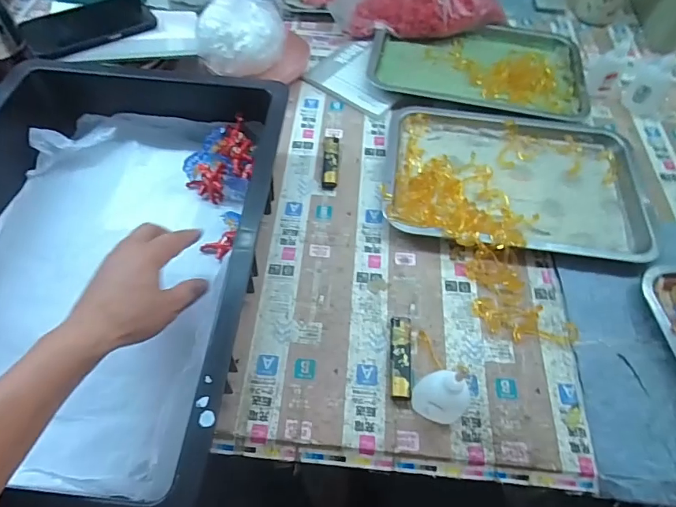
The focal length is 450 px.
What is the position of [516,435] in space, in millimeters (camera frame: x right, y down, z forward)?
(160, 163, 404)

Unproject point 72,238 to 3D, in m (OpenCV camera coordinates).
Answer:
(-0.291, -0.017, 0.483)

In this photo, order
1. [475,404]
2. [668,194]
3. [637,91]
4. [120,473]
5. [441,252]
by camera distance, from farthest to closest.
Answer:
1. [637,91]
2. [668,194]
3. [441,252]
4. [475,404]
5. [120,473]

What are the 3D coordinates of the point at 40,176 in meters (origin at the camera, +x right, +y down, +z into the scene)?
(-0.347, -0.089, 0.512)

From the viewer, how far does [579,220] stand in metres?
0.535

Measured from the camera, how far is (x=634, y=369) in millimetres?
440

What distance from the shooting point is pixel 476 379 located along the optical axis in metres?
0.431

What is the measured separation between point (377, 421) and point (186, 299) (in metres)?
0.201

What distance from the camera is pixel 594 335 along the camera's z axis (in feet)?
1.499

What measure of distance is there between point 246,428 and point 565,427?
28.8 centimetres

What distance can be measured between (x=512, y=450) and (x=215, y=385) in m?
0.267

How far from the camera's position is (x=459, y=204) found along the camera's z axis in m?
0.516

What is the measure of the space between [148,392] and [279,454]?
13.3 cm

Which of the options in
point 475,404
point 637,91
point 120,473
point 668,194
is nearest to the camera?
point 120,473

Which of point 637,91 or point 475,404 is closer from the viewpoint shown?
point 475,404

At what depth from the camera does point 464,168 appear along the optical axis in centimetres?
57.4

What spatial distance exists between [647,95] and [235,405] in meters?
0.670

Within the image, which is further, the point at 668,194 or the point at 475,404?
the point at 668,194

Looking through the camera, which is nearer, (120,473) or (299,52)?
(120,473)

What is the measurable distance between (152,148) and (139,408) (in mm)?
318

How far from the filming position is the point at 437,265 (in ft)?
1.638

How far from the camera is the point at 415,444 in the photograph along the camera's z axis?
1.303 feet

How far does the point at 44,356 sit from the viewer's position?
0.281m
